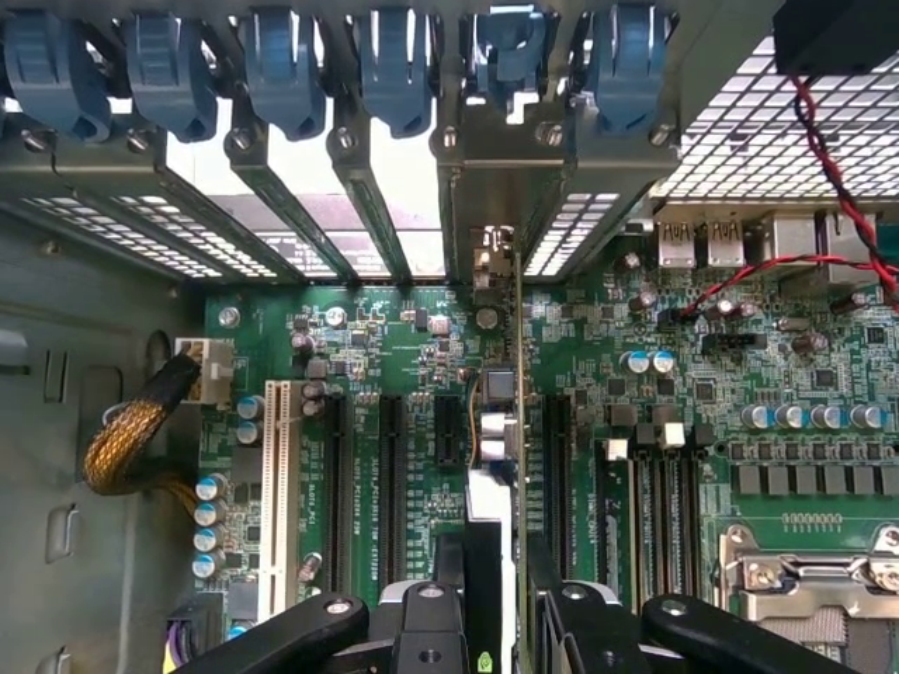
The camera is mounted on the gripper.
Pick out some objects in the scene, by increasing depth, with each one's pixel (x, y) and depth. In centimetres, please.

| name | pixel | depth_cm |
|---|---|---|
| blue plastic clip | [625, 68] | 9.1 |
| blue plastic clip | [169, 73] | 9.4 |
| blue plastic clip | [54, 79] | 9.4 |
| blue plastic clip | [284, 86] | 9.5 |
| blue plastic clip | [510, 44] | 9.6 |
| blue plastic clip | [396, 90] | 9.6 |
| silver cylindrical capacitor | [204, 566] | 19.7 |
| white expansion slot | [281, 437] | 19.9 |
| silver cylindrical capacitor | [210, 538] | 19.9 |
| silver cylindrical capacitor | [864, 417] | 20.0 |
| silver cylindrical capacitor | [211, 513] | 20.0 |
| silver cylindrical capacitor | [825, 417] | 20.1 |
| silver cylindrical capacitor | [787, 416] | 20.1 |
| silver cylindrical capacitor | [755, 417] | 20.1 |
| silver cylindrical capacitor | [212, 486] | 20.2 |
| silver cylindrical capacitor | [631, 361] | 20.5 |
| silver cylindrical capacitor | [247, 407] | 20.6 |
| black memory slot | [556, 410] | 20.7 |
| black memory slot | [392, 464] | 20.8 |
| black memory slot | [337, 450] | 20.8 |

